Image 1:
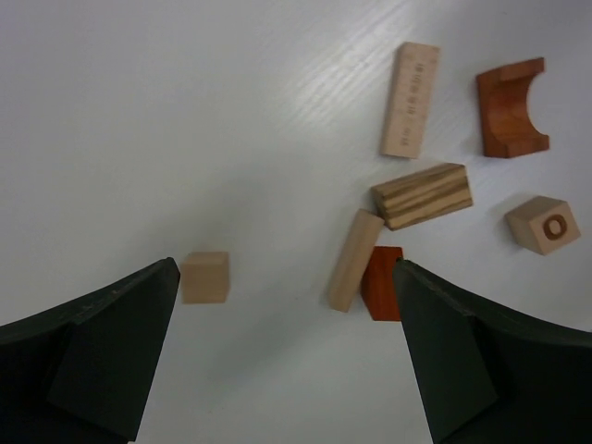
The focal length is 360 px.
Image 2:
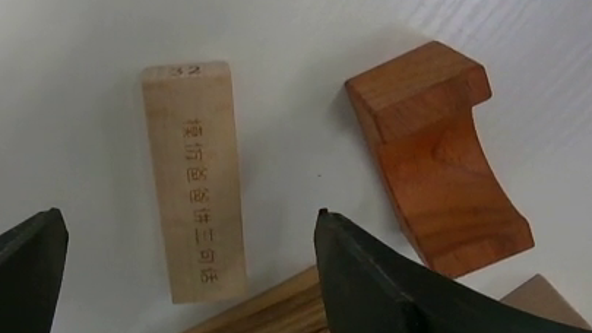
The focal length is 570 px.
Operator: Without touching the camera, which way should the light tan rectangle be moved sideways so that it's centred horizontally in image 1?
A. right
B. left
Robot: B.
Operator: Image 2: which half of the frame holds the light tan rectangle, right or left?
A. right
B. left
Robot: B.
